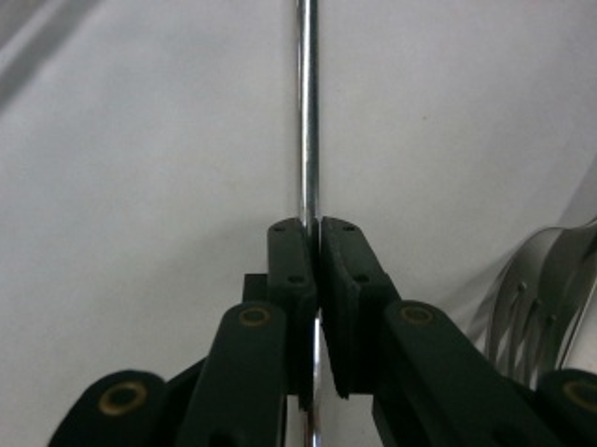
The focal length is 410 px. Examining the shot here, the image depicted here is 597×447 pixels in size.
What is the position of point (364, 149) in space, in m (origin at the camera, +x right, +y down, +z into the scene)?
(0.019, -0.021, 0.117)

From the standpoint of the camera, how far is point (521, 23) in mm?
127

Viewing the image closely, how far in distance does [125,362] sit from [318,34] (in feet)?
0.35

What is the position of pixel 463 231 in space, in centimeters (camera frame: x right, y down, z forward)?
(4.7, 0.2, 11.9)

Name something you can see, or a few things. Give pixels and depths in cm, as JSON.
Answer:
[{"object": "thin shiny metal rod", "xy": [308, 103], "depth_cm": 11.6}]

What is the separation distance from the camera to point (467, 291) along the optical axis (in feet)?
0.38

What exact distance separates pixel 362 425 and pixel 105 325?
2.82 inches

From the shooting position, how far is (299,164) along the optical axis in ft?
0.38

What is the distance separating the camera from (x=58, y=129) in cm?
10.8

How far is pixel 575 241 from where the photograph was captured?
118 mm

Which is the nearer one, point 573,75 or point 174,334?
point 174,334

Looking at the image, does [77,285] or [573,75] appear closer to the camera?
[77,285]

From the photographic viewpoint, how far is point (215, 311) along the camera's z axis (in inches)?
4.26

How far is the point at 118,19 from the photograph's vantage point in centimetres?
11.3

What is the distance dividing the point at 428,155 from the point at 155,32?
3.39 inches

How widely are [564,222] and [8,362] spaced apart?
6.27 inches

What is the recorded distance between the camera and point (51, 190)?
10.6cm
